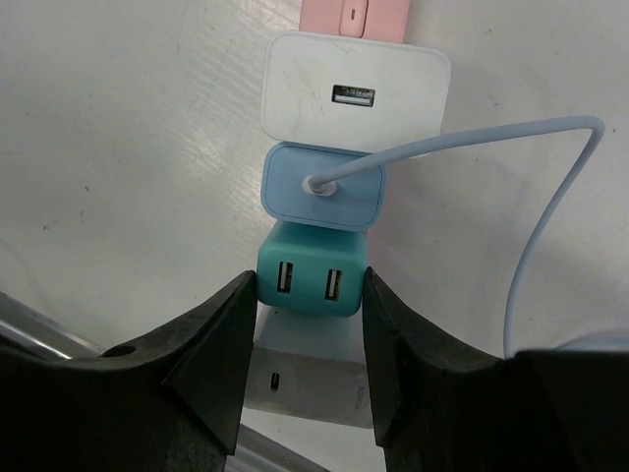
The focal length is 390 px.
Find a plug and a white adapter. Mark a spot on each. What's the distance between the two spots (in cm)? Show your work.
Plug: pixel (311, 265), depth ≈ 13.3 cm
White adapter: pixel (339, 92), depth ≈ 11.3 cm
Gap across the image ≈ 5.3 cm
Depth gap = 13.3 - 11.3 = 2.0 cm
Distance = sqrt(gap across the image^2 + depth gap^2) = sqrt(5.3^2 + 2.0^2) = 5.7 cm
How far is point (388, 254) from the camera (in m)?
0.21
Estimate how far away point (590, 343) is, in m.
0.22
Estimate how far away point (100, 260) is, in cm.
22.4
